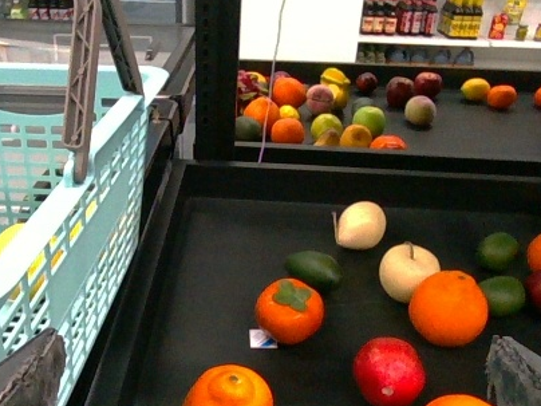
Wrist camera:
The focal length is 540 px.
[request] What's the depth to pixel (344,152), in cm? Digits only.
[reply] 112.1
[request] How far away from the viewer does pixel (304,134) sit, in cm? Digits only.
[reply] 128.5
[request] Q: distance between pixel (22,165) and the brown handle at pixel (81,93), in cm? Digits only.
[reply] 30.5
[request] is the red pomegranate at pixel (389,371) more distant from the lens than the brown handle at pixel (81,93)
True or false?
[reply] true
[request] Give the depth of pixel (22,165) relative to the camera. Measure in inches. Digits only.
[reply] 21.8
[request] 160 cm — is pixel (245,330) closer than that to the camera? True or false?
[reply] true
